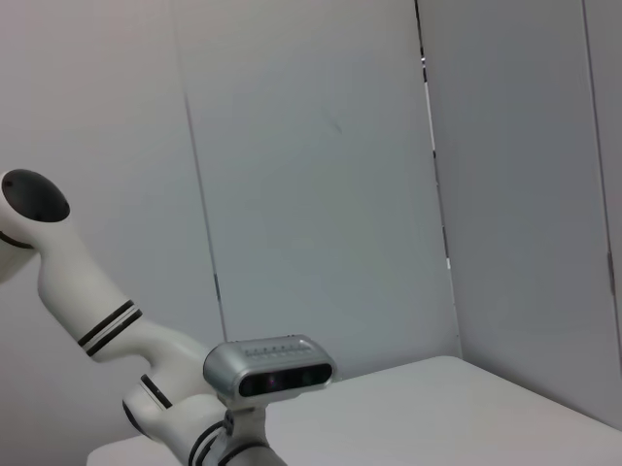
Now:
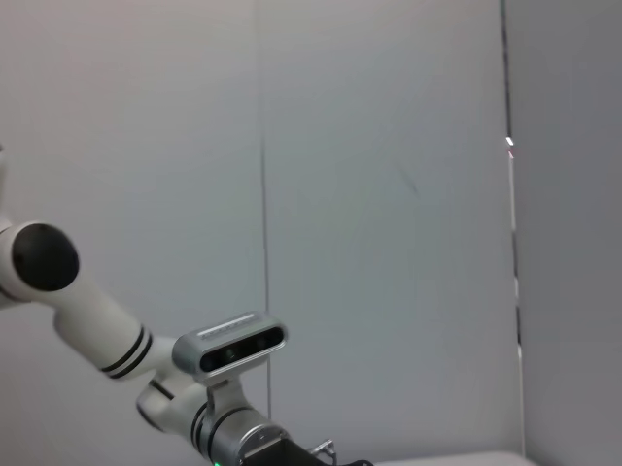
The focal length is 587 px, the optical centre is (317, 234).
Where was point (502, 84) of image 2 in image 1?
[411, 14]
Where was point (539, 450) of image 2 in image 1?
[473, 350]
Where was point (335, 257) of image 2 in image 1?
[271, 202]
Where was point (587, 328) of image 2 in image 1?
[503, 238]
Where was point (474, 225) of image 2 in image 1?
[398, 155]
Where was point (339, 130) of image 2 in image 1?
[259, 77]
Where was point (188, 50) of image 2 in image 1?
[94, 12]
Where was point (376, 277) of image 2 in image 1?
[312, 215]
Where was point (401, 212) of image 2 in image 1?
[328, 150]
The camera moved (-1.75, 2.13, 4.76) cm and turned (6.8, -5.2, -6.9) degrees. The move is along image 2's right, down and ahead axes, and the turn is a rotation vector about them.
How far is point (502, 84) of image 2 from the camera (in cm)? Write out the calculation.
Same point in image 1: (411, 14)
Lens distortion: small
Without the rotation = (411, 14) rotated by (-6.8, 5.2, 6.9) degrees = (484, 102)
Shift in x = 484 − 502 = -18 px
Pixels from centre = 484 − 317 = 167 px
Depth = (focal length × move right − pixels from centre × move ahead) / shift = (587 × (-1.75) − 167 × 4.76) / (-18) = (-1027.25 − 794.92) / (-18) = -1822.17 / (-18) = 101.2 cm
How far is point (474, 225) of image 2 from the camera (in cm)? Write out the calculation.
Same point in image 1: (398, 155)
Lens distortion: small
Without the rotation = (398, 155) rotated by (-6.8, 5.2, 6.9) degrees = (457, 238)
Shift in x = 457 − 474 = -17 px
Pixels from centre = 457 − 317 = 140 px
Depth = (focal length × move right − pixels from centre × move ahead) / shift = (587 × (-1.75) − 140 × 4.76) / (-17) = (-1027.25 − 666.4) / (-17) = -1693.65 / (-17) = 99.6 cm
